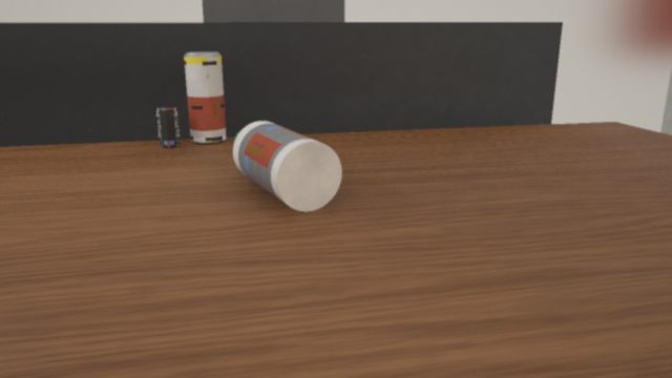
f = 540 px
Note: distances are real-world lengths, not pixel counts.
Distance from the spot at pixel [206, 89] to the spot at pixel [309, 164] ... 34.6 cm
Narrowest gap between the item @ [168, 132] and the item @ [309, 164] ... 16.5 cm
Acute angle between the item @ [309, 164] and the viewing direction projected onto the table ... 28 degrees
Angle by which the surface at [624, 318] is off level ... 0 degrees
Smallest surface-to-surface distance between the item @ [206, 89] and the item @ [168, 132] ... 2.3 cm
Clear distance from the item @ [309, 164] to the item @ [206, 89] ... 15.6 cm
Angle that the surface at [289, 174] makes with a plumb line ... 0 degrees
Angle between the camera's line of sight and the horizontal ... 17 degrees
